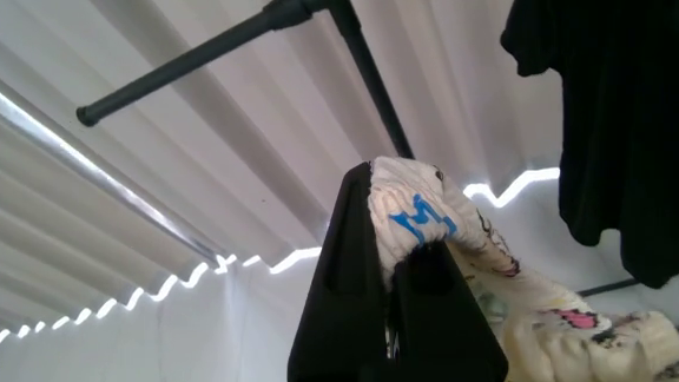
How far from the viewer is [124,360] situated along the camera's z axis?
167.1cm

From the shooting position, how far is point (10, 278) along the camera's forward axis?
160.9 cm

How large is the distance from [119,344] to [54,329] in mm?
502

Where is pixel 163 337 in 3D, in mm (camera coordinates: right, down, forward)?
(-757, 633, 1650)

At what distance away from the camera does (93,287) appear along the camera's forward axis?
1.743 m

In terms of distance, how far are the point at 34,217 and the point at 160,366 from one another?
75.5cm

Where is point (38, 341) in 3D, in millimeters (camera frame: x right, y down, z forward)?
(-1535, 767, 1948)

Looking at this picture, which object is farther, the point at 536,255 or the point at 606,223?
the point at 536,255

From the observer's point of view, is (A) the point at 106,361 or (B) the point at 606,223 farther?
(A) the point at 106,361

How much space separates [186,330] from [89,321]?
0.626 metres

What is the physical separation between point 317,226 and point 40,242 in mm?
1050

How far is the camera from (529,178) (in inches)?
54.18

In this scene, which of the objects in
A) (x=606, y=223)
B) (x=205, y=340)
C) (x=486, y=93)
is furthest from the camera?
(x=205, y=340)

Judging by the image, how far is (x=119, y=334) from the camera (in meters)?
1.751

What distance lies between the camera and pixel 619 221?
685 mm

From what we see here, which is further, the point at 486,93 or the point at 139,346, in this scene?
the point at 139,346

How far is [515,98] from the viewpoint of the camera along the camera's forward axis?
3.759ft

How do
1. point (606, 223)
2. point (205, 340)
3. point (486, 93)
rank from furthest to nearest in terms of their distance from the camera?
point (205, 340), point (486, 93), point (606, 223)

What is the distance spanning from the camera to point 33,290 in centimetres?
171.2

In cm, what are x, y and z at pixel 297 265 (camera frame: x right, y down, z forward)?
(-17.2, 31.0, 158.9)

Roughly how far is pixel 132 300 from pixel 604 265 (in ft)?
6.319

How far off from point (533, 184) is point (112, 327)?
1923 mm

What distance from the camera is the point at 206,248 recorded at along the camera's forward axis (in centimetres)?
164.1
